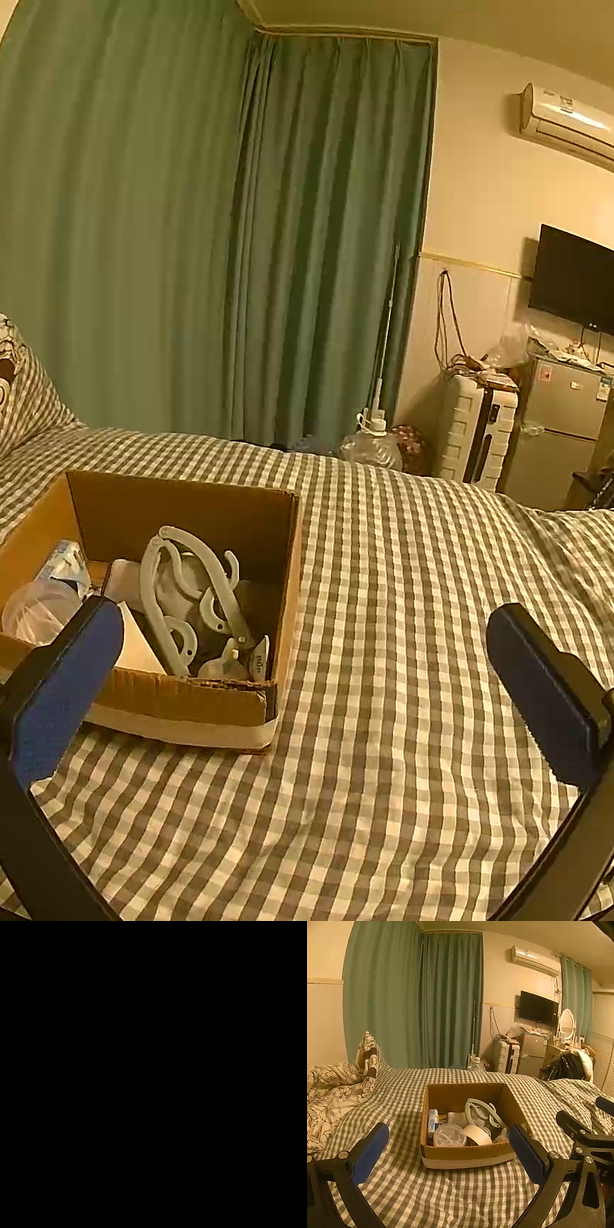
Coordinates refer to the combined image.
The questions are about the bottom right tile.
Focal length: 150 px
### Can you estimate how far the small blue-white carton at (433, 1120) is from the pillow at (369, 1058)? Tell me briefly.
Roughly 34.8 centimetres.

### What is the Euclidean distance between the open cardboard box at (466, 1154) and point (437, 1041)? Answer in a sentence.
My estimate is 214.8 centimetres.

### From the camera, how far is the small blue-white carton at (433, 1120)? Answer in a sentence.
It's about 31.6 centimetres away.

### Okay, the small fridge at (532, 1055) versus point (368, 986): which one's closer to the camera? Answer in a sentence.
It looks like point (368, 986) is nearer.

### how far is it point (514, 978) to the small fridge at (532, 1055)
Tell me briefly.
~123.7 centimetres

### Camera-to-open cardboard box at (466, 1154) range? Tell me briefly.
Somewhere near 22.7 centimetres.

